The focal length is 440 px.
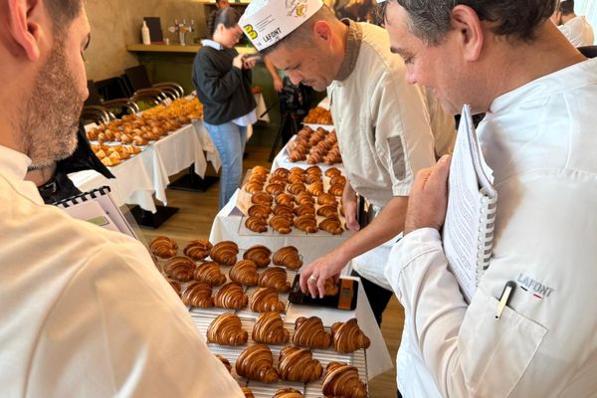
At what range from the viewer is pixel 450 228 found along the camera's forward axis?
3.18ft

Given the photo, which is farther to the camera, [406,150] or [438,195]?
[406,150]

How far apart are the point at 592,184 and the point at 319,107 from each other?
4.56 m

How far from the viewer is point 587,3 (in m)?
5.39

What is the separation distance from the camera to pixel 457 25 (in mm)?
805

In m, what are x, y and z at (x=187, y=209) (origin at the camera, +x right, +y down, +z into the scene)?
(-1.24, 0.12, 4.96)

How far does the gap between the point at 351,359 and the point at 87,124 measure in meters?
4.00

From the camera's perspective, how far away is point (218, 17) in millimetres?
4090

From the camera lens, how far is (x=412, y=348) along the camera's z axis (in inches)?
47.0

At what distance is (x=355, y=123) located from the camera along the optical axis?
172 cm

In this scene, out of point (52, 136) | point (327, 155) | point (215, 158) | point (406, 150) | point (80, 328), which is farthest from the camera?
point (215, 158)

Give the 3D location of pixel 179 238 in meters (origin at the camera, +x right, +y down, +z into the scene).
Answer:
(-1.15, 0.38, 4.29)

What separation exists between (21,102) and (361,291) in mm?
1517

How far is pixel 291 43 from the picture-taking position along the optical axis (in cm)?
166

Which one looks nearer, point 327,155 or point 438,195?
point 438,195

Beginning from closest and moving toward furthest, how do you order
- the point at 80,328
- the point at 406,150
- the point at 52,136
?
1. the point at 80,328
2. the point at 52,136
3. the point at 406,150

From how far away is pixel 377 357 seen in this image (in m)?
1.87

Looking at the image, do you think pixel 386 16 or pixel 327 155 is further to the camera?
pixel 327 155

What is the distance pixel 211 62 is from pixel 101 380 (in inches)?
155

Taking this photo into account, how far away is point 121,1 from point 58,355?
7230mm

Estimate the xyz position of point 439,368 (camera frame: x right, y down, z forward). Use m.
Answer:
(0.28, 0.34, 0.88)

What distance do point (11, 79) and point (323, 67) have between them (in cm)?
126

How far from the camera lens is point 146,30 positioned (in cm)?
691
